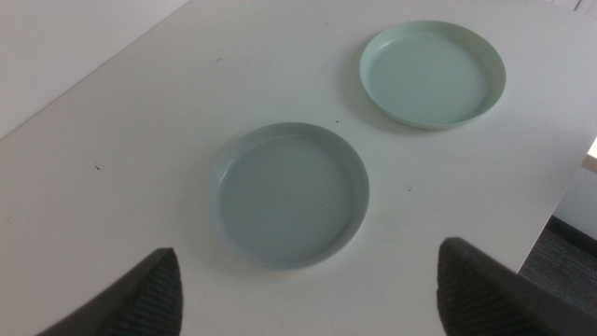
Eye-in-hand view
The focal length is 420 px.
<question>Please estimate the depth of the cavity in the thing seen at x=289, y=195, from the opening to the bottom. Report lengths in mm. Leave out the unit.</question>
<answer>19</answer>
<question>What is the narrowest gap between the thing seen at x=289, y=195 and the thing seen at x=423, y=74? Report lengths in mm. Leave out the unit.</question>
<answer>81</answer>
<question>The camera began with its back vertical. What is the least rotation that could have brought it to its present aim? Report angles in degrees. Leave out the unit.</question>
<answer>55</answer>
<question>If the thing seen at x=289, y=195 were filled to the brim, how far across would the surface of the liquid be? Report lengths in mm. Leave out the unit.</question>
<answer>181</answer>
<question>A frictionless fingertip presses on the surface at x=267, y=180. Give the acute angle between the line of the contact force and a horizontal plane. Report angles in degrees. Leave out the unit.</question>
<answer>87</answer>
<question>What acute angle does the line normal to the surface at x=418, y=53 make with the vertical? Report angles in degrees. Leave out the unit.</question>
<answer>4</answer>
